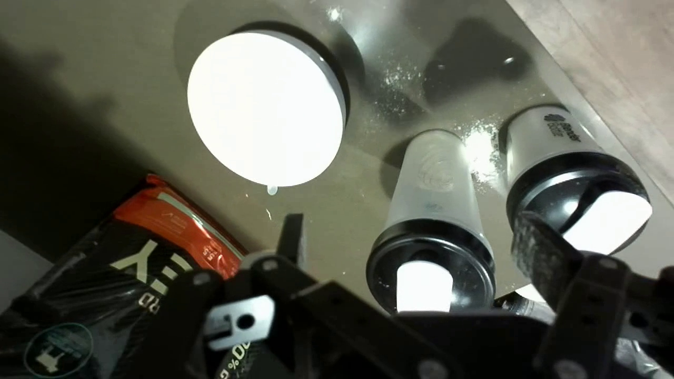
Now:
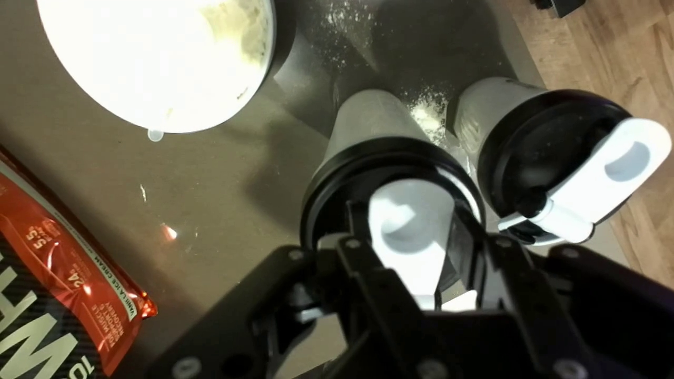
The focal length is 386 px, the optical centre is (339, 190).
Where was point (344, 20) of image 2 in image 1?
[399, 80]
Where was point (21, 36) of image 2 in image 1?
[181, 122]
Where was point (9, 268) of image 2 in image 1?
hidden
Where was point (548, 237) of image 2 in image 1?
hidden
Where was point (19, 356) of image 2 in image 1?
hidden
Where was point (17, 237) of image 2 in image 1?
[198, 255]
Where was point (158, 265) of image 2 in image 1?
hidden
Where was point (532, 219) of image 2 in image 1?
hidden
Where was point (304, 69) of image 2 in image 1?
[372, 119]
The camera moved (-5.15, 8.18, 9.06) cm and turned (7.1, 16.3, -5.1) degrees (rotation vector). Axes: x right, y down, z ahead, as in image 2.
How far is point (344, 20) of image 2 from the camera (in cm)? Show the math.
Match in image 1: (399, 80)
Lens distortion: small
Corrected for the turn = (399, 80) rotated by (-7.1, -16.3, 5.1) degrees = (295, 132)
Disparity in y = 132 - 20 = 112 px
Pixels from centre = 132 - 190 = -58 px
Depth = (focal length × move down - pixels from centre × move ahead) / disparity = (386 × 8.18 - (-58) × 9.06) / 112 = (3157.48 - (-525.48)) / 112 = 3682.96 / 112 = 32.9 cm
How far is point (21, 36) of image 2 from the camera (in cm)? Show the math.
Match in image 1: (181, 122)
Lens distortion: small
Corrected for the turn = (181, 122) rotated by (-7.1, -16.3, 5.1) degrees = (42, 142)
Disparity in y = 142 - 36 = 106 px
Pixels from centre = 142 - 190 = -48 px
Depth = (focal length × move down - pixels from centre × move ahead) / disparity = (386 × 8.18 - (-48) × 9.06) / 106 = (3157.48 - (-434.88)) / 106 = 3592.36 / 106 = 33.9 cm
